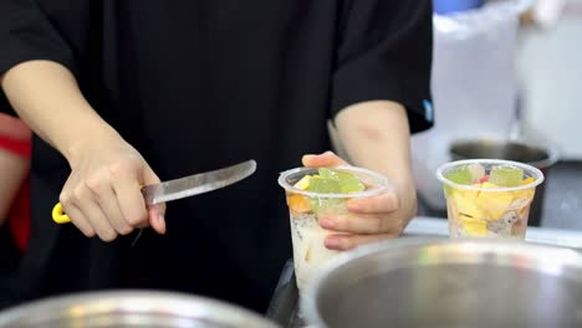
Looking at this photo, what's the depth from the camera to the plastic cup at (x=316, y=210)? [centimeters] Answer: 119.2 cm
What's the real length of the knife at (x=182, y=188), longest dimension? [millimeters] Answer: 194 mm
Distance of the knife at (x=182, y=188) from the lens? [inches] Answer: 44.7 in
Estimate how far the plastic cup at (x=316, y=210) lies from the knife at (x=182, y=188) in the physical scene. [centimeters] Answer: 13.9 cm
